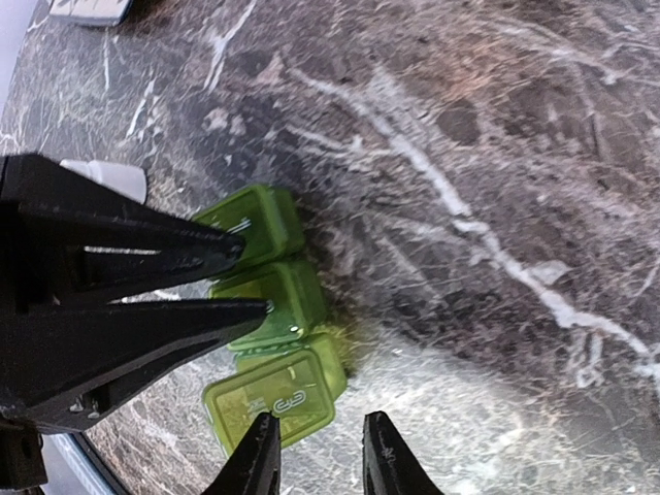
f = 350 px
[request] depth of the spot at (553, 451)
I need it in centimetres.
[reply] 10.1 cm.
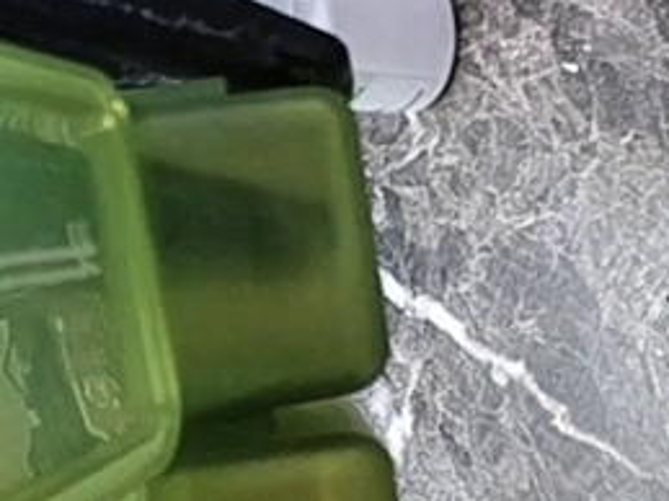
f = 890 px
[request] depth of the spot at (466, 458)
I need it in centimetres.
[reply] 18.2 cm.
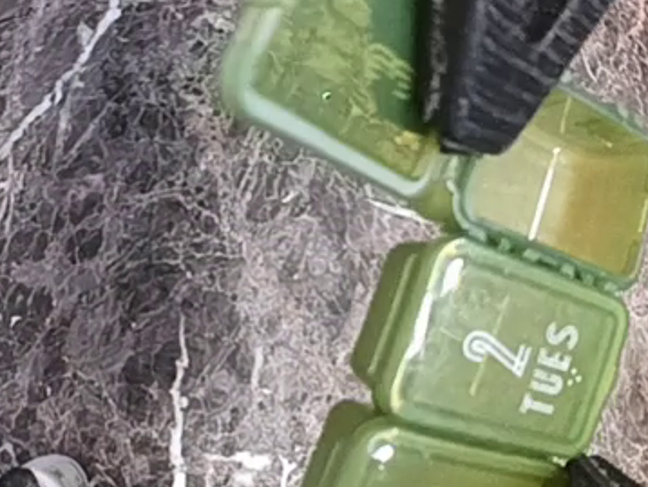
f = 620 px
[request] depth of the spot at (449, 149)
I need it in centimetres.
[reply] 7.9 cm.
